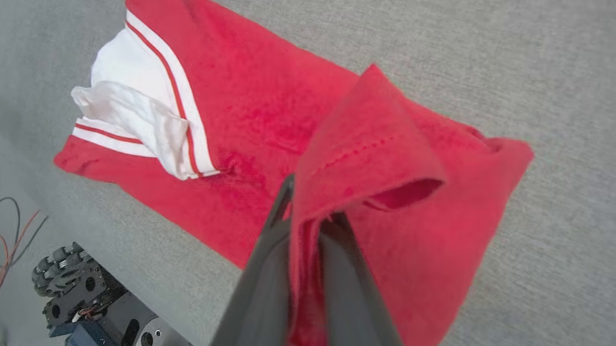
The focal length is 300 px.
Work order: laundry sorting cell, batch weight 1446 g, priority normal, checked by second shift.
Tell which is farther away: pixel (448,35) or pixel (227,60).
pixel (227,60)

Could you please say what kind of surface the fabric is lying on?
A plain grey surface.

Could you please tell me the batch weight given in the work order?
1446 g

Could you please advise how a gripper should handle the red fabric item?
Pinch a fold of the fabric gently and lift it slowly so it doesn't snag or slip.

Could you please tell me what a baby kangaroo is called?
A joey.

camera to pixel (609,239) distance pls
roughly 5.7 inches

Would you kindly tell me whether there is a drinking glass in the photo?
No, there isn't.

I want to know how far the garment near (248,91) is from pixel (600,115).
roughly 7.6 inches

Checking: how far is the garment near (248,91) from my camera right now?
roughly 7.5 inches

